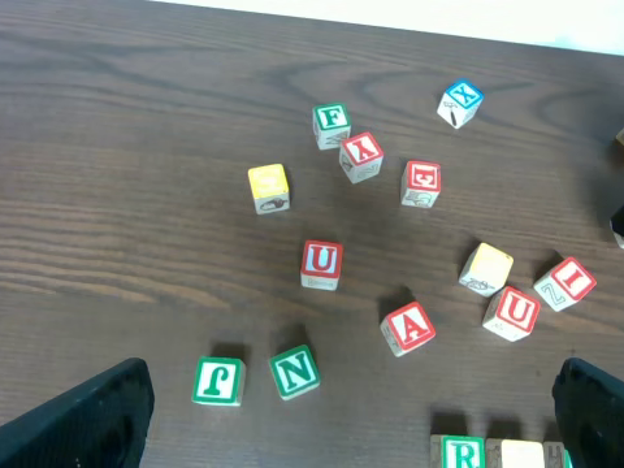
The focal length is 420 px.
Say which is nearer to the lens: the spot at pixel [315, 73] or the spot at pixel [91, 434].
spot at pixel [91, 434]

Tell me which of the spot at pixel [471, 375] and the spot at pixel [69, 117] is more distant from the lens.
spot at pixel [69, 117]

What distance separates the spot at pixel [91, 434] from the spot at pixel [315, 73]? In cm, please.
43.5

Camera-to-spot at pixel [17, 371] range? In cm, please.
33.0

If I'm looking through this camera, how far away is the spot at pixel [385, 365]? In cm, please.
33.1

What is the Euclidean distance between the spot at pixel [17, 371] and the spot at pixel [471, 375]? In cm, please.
34.4

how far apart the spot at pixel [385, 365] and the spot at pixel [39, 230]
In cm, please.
31.1

